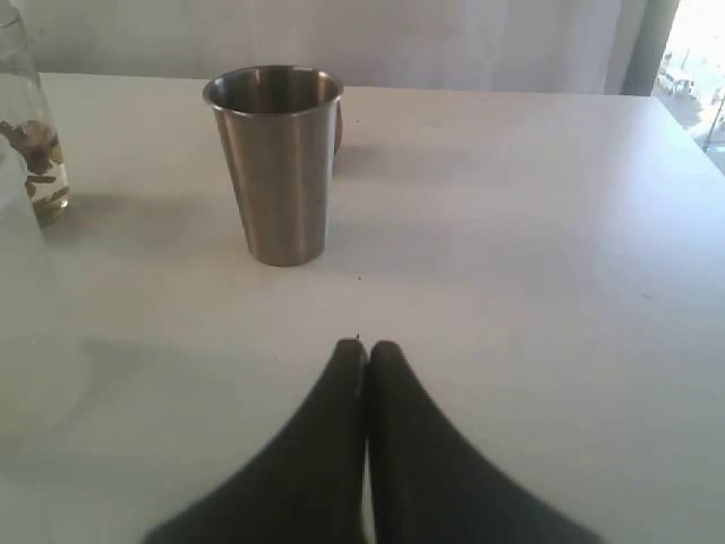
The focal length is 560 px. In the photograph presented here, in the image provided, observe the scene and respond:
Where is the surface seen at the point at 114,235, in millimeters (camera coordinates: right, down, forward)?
(-193, -9, 442)

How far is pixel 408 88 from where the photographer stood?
724 mm

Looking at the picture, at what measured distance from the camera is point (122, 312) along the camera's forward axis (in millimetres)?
367

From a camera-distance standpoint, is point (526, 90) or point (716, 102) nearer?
point (526, 90)

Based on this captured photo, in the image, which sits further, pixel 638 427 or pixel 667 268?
pixel 667 268

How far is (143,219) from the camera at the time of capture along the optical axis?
0.461 meters

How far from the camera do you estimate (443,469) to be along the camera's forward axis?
0.071 meters

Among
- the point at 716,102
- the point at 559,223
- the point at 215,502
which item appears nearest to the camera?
the point at 215,502

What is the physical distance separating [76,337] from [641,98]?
664 millimetres

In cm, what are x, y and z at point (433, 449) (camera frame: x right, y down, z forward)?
(1.0, 2.8, 7.7)

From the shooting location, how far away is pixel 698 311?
36.7 cm

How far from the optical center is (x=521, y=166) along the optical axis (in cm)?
53.9

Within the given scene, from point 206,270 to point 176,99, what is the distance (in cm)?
36.6

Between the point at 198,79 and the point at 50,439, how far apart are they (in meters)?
0.564

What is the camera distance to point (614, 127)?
0.616 meters

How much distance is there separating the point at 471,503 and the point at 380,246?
1.203ft

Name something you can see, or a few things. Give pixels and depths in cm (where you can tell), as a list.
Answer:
- steel cup (274, 159): 34.1 cm
- wide frosted translucent container (23, 295)

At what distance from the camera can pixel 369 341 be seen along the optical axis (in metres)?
0.344
